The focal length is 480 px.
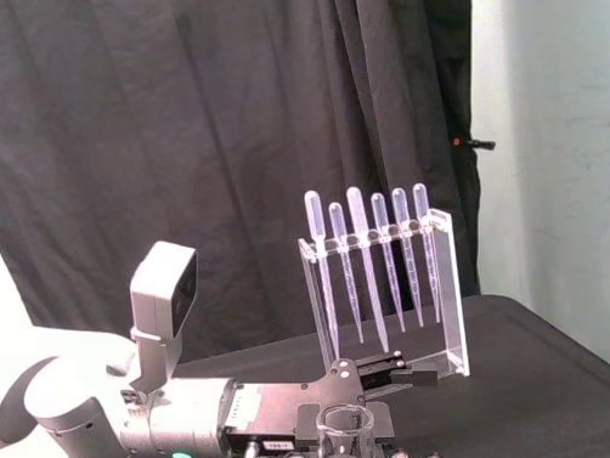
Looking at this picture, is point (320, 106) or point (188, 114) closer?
point (320, 106)

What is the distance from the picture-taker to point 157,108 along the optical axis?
1139mm

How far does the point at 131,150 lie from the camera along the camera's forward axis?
117.2 cm

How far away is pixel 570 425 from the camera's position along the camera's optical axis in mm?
421

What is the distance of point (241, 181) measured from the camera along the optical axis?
1.148 meters

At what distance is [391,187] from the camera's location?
2.786 feet

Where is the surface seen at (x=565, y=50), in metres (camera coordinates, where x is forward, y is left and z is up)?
(0.875, -0.478, 0.328)

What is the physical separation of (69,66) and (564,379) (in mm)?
1189

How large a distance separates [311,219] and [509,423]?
0.275m

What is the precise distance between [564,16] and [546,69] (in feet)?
0.364

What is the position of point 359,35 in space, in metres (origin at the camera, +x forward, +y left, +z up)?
(0.862, -0.096, 0.343)

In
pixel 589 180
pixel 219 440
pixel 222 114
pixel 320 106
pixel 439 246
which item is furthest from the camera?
pixel 222 114

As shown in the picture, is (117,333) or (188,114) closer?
(188,114)

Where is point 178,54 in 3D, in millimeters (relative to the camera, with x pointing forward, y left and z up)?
(1103, 287, 396)

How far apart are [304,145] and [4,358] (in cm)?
79.6

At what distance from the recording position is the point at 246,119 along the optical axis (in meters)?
1.113

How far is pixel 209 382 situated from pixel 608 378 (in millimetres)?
403

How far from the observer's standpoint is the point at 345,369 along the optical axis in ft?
1.143

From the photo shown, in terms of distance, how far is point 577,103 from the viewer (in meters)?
0.871

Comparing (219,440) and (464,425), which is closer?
(219,440)

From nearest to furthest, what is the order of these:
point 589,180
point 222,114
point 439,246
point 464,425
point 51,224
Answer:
1. point 464,425
2. point 439,246
3. point 589,180
4. point 222,114
5. point 51,224

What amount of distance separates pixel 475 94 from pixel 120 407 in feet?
3.987

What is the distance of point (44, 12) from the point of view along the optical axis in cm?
112.9
